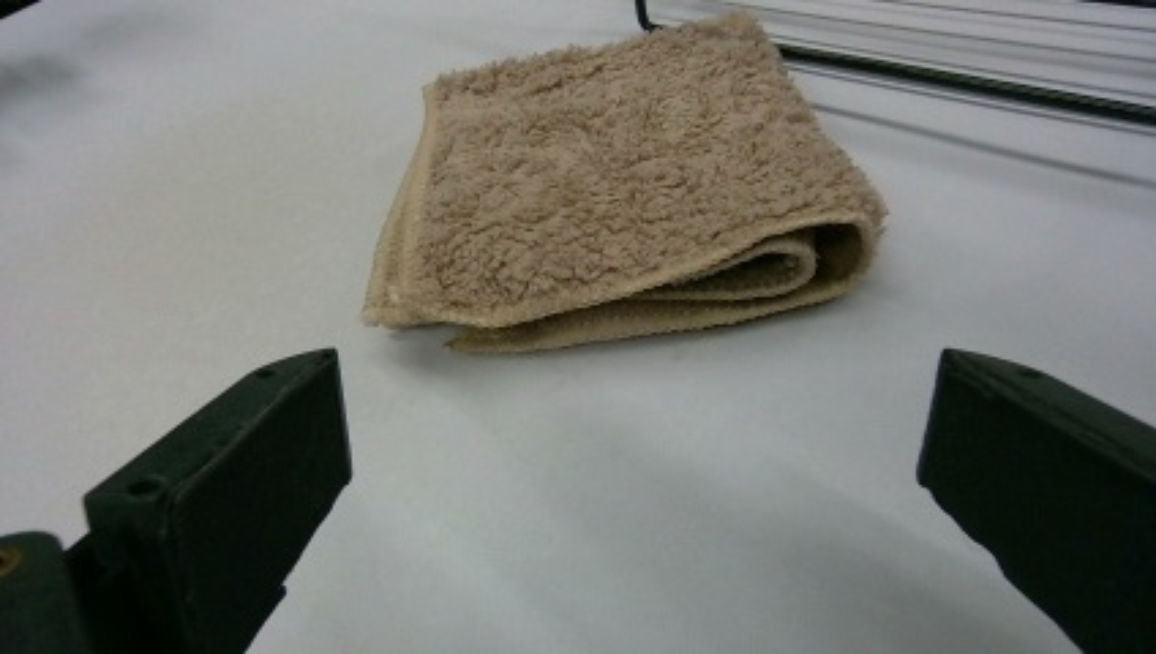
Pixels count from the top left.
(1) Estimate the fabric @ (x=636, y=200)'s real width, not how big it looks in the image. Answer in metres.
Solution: 0.134 m.
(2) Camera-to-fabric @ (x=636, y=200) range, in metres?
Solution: 0.165 m.
